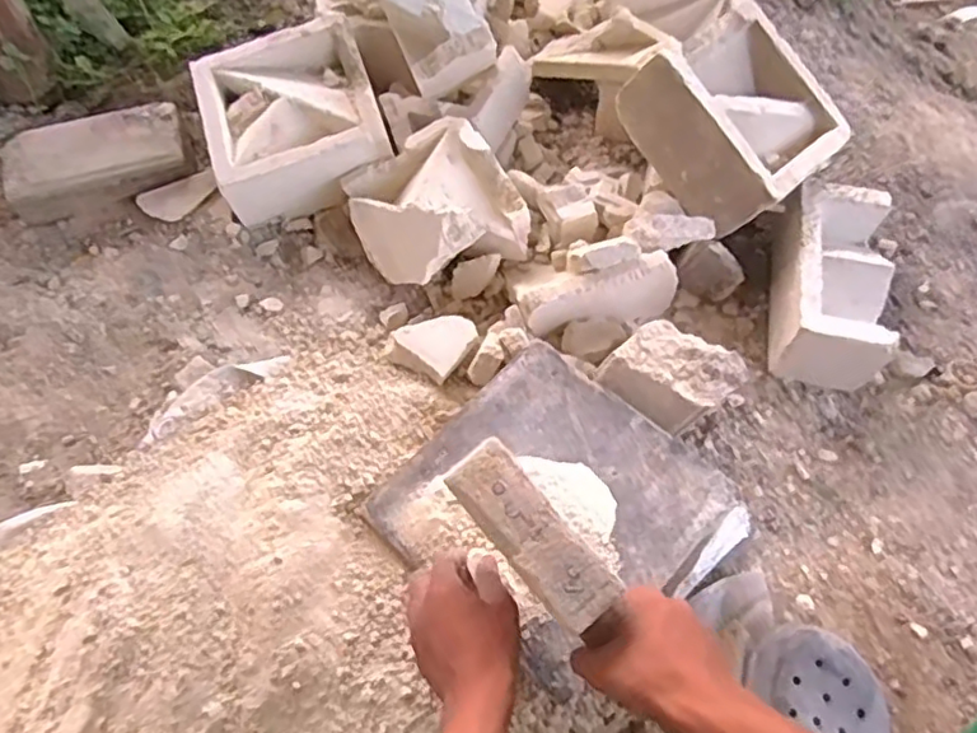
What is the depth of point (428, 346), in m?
0.768
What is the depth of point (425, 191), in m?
0.810
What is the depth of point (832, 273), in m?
0.777
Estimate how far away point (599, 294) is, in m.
0.794
